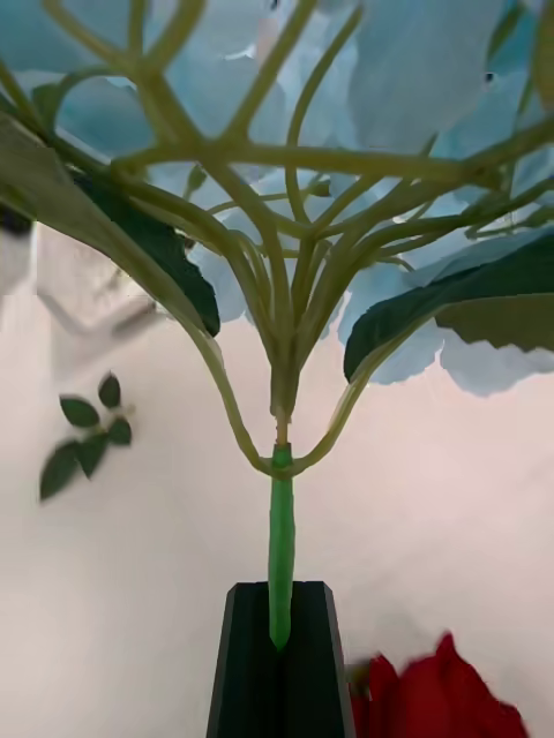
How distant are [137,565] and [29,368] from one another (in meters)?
0.42

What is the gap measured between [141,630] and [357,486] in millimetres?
198

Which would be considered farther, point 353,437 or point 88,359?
point 88,359

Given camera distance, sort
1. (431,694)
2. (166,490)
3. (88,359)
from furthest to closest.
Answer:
(88,359) → (166,490) → (431,694)

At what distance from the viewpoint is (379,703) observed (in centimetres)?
23.9

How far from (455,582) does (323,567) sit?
0.09 metres

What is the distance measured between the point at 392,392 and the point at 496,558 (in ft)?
0.49

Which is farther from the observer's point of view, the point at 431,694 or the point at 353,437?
the point at 353,437

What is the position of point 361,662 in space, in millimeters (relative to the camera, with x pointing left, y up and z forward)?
(-55, -176, 270)

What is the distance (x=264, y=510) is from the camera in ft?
1.19

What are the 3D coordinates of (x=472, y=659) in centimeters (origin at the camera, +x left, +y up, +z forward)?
(-11.2, -16.1, 24.9)

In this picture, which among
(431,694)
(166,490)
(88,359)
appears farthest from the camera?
(88,359)

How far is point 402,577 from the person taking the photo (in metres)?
0.29

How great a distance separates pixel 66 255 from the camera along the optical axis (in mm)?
735

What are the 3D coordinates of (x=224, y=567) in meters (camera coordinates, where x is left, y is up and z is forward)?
(0.036, -0.151, 0.346)

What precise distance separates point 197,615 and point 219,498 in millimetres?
91

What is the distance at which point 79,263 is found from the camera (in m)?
0.77

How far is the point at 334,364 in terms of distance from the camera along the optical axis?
1.414 feet

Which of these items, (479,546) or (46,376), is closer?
(479,546)

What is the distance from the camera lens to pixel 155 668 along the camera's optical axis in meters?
0.32

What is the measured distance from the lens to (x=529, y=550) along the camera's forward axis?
271 millimetres

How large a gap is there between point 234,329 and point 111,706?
363mm

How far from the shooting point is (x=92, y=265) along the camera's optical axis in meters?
0.79
